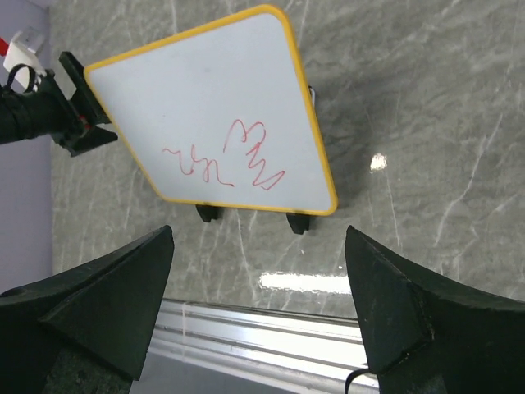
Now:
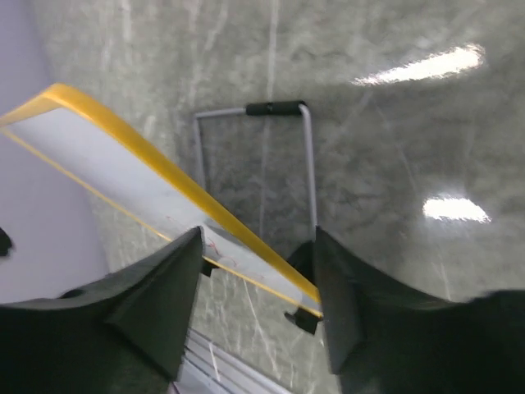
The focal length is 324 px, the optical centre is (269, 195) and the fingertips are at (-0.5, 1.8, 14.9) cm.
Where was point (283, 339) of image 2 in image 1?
[268, 264]
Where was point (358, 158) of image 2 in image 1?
[341, 116]
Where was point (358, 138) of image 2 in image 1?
[342, 105]
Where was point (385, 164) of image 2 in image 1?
[356, 117]
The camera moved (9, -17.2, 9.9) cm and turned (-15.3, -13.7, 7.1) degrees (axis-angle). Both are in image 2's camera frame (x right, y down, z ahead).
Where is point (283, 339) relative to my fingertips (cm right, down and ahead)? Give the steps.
Match in image 1: (268, 264)
Lens distortion: small
Without the rotation = (268, 264) rotated by (15.3, 13.7, -7.1) degrees = (350, 172)
Parallax in y = 172 - 339 = -167 px
Pixels from centre = 172 - 195 = -23 px
Depth = (focal length * move down - pixels from centre * move ahead) / parallax = (324 * (-17.2) - (-23) * 9.9) / (-167) = (-5572.8 - (-227.7)) / (-167) = -5345.1 / (-167) = 32.0 cm
Right of the camera = (x - centre x) * depth / focal length = (283 - 269) * 32.0 / 324 = 1.4 cm
Down from the camera = (y - centre y) * depth / focal length = (339 - 195) * 32.0 / 324 = 14.2 cm
From the fingertips = (right, down, depth) - fingertips = (1.4, 14.2, 32.0) - (-0.5, 1.8, 14.9) = (1.9, 12.4, 17.1) cm
Between the fingers? no
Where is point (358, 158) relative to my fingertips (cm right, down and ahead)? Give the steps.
Match in image 1: (341, 116)
Lens distortion: small
Without the rotation = (341, 116) rotated by (15.3, 13.7, -7.1) degrees = (425, -14)
Parallax in y = -14 - 158 = -172 px
Pixels from centre = -14 - 195 = -209 px
Depth = (focal length * move down - pixels from centre * move ahead) / parallax = (324 * (-17.2) - (-209) * 9.9) / (-172) = (-5572.8 - (-2069.1)) / (-172) = -3503.7 / (-172) = 20.4 cm
Right of the camera = (x - centre x) * depth / focal length = (358 - 269) * 20.4 / 324 = 5.6 cm
Down from the camera = (y - centre y) * depth / focal length = (158 - 195) * 20.4 / 324 = -2.3 cm
From the fingertips = (right, down, depth) - fingertips = (5.6, -2.3, 20.4) - (-0.5, 1.8, 14.9) = (6.1, -4.1, 5.5) cm
Between the fingers? no
